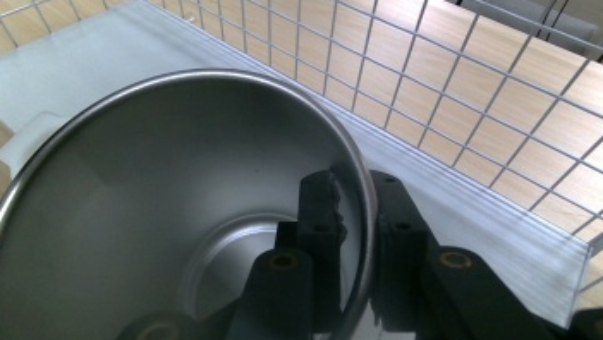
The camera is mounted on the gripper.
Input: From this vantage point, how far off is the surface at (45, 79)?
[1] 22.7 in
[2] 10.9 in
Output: [2]
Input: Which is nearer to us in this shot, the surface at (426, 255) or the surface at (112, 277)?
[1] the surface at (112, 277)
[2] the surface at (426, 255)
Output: [2]
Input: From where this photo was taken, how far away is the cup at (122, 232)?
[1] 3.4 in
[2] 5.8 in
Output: [2]
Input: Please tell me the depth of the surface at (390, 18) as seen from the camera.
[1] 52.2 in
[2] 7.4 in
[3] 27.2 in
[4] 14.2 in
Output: [4]
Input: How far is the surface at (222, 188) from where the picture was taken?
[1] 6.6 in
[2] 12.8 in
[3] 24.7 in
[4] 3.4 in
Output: [1]
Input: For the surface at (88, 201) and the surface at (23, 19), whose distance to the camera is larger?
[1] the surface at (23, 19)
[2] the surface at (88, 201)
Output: [1]
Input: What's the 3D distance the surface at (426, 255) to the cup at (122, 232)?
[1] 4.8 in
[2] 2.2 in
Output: [1]
